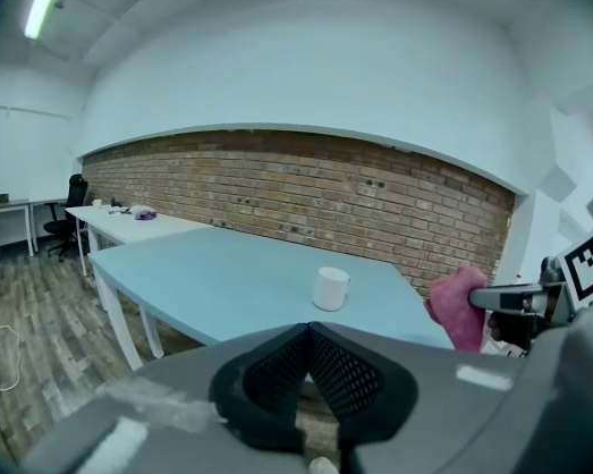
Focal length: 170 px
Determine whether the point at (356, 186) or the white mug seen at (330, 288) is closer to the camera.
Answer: the white mug seen at (330, 288)
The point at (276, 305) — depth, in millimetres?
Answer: 383 mm
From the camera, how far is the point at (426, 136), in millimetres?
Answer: 618 mm
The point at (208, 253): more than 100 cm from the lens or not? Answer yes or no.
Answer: no
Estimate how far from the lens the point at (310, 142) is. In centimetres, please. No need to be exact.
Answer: 86 cm
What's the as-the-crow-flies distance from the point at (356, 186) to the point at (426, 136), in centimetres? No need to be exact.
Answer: 43 cm
